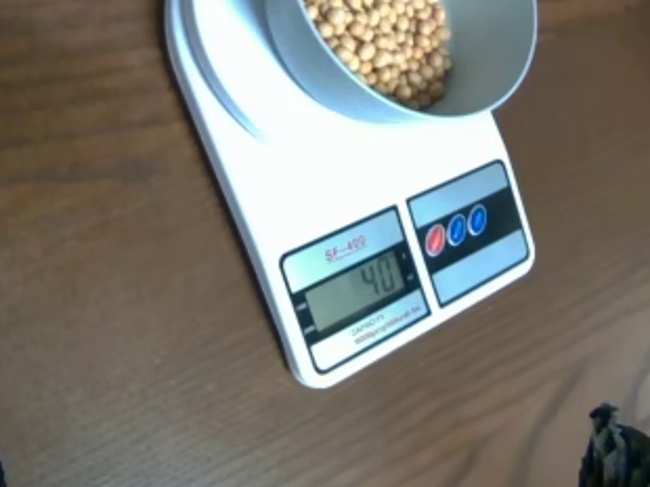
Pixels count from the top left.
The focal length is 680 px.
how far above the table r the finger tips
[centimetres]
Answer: The drop is 19.4 centimetres.
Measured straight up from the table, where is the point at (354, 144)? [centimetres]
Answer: Its height is 3.3 centimetres.
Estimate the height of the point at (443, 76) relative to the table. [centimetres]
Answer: It's 4.5 centimetres up.
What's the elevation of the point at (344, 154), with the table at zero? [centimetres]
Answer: It's 2.6 centimetres up.
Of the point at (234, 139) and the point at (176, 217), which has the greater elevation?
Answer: The point at (234, 139) is higher.
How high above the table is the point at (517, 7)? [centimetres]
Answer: It's 7.9 centimetres up.
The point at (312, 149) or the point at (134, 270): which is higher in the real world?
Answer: It's the point at (312, 149).
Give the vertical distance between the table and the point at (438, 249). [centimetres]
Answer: Its height is 1.9 centimetres.
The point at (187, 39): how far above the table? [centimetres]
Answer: Its height is 2.4 centimetres.
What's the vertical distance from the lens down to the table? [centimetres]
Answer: The camera is at 28.5 centimetres.
